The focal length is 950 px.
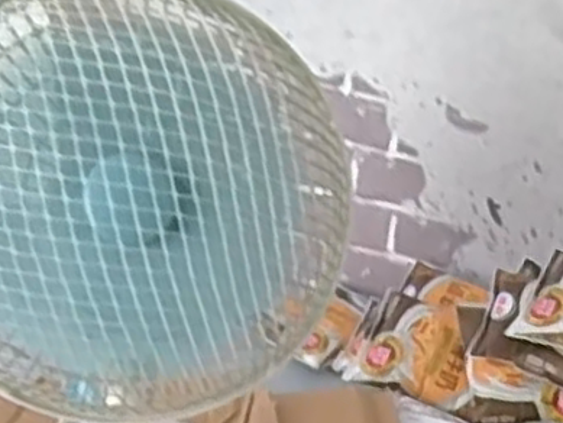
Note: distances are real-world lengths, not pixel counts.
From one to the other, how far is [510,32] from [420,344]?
0.26 m

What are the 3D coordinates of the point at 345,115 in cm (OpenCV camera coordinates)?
(5.6, -8.4, 84.3)

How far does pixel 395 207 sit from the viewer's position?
34.08 inches

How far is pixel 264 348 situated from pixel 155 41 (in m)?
0.16

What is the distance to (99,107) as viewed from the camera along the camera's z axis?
0.43m

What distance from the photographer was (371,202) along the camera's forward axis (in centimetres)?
87.1

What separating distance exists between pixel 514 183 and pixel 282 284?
382 mm

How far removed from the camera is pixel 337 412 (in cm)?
65.0

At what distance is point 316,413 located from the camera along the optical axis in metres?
0.65

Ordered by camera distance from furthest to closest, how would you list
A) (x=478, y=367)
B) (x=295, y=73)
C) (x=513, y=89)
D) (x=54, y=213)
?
(x=513, y=89) → (x=478, y=367) → (x=295, y=73) → (x=54, y=213)

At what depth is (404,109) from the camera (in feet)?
2.72

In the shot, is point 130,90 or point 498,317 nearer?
point 130,90

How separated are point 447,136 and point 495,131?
44mm

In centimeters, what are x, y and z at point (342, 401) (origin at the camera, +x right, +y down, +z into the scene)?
(4.2, 13.3, 66.3)

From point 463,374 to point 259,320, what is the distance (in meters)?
0.30

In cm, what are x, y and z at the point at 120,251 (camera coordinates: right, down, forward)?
(-7.0, 1.8, 42.7)

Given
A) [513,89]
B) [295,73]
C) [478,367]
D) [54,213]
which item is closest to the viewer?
[54,213]

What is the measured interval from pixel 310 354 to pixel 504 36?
302 millimetres

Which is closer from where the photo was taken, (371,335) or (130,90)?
(130,90)

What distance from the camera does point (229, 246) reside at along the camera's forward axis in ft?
1.46

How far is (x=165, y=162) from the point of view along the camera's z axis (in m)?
0.43

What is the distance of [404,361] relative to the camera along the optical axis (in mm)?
725
